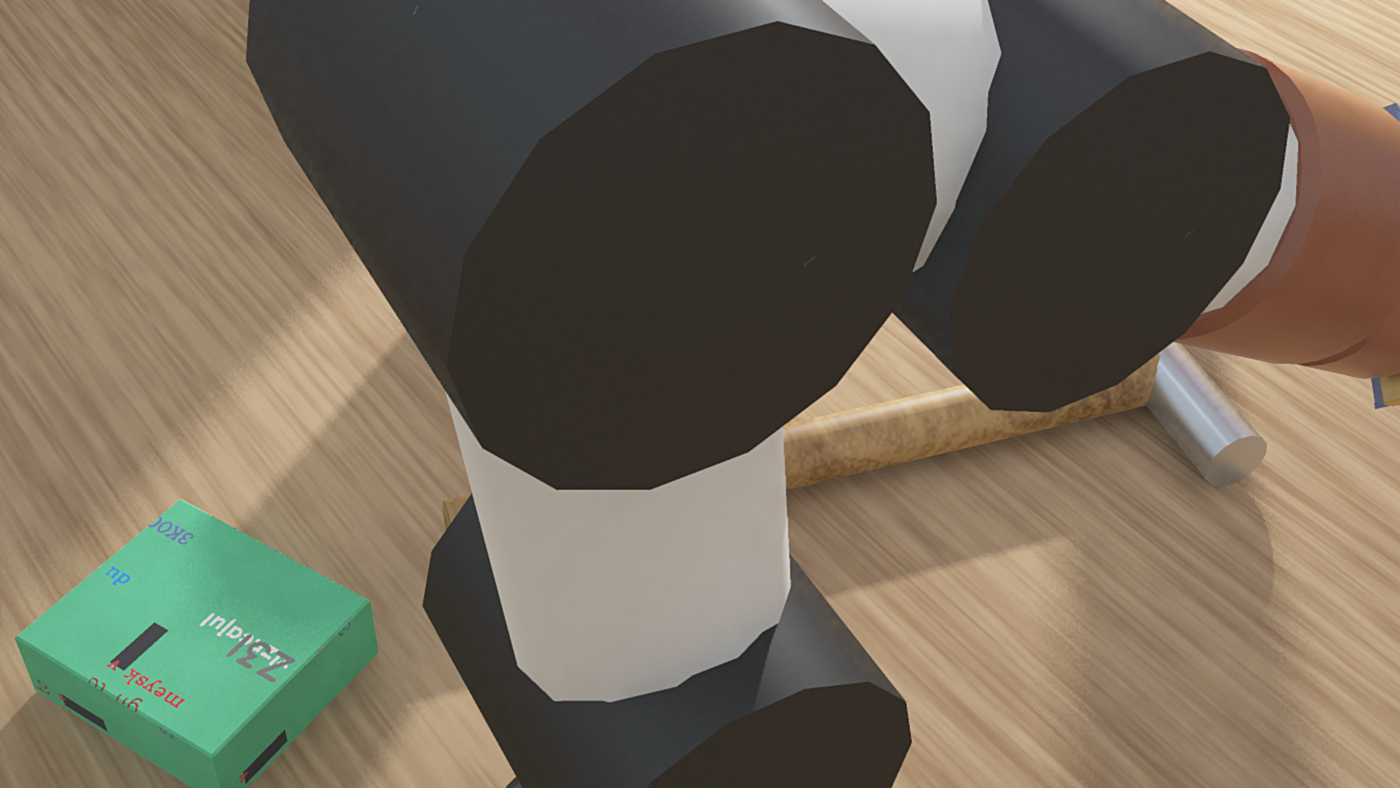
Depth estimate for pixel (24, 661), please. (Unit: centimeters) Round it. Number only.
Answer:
53
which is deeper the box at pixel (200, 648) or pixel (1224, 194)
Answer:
box at pixel (200, 648)
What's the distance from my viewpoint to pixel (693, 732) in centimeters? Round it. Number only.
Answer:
33
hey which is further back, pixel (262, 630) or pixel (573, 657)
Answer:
pixel (262, 630)
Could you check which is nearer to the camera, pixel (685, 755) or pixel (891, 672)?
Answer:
pixel (685, 755)
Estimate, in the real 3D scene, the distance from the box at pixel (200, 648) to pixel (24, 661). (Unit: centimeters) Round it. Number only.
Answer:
6
